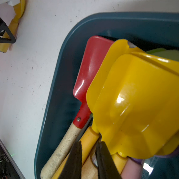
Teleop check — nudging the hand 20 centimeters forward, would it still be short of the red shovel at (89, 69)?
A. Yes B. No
B

